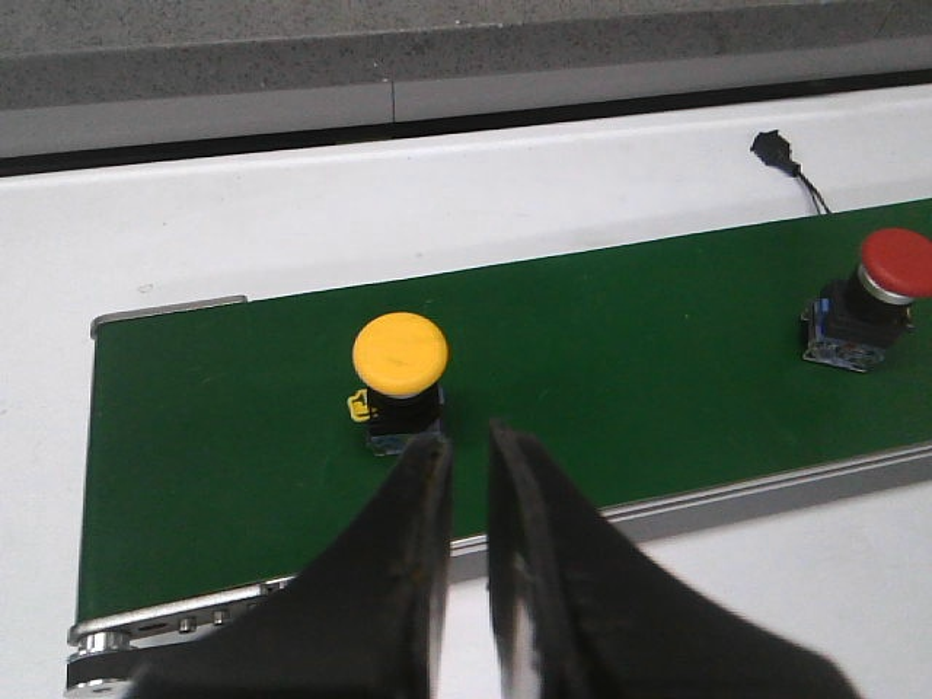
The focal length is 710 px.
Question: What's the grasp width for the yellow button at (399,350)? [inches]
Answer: 1.5in

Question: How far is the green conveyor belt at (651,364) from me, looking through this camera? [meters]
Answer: 0.372m

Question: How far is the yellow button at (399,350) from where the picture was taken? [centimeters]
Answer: 28.9cm

